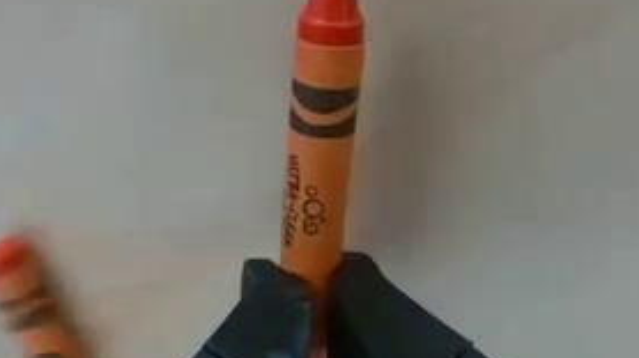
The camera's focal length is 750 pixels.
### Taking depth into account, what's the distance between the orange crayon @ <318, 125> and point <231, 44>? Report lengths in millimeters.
I get 24 mm.

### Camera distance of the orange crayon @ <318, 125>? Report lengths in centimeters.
8.9 cm, roughly.

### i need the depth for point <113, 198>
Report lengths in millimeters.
121 mm.

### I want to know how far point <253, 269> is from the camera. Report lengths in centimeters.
Close to 10.2 cm.

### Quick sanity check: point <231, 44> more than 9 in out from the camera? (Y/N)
N

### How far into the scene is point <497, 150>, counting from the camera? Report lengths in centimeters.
Roughly 10.7 cm from the viewpoint.

